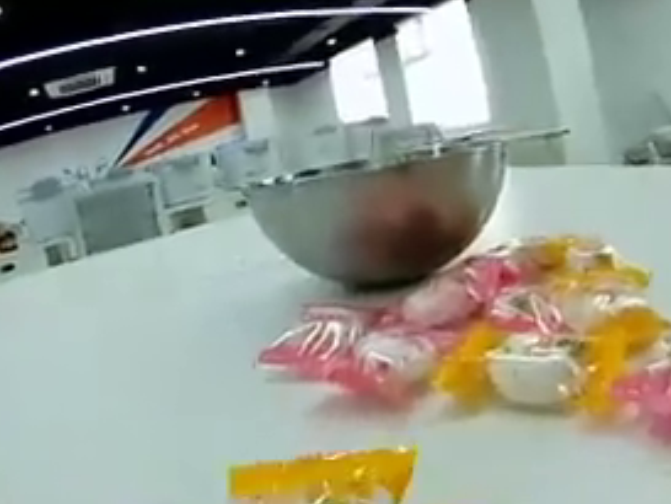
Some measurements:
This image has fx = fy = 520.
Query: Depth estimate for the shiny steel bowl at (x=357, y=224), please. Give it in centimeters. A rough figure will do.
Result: 31 cm
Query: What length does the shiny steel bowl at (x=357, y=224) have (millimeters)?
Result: 150 mm
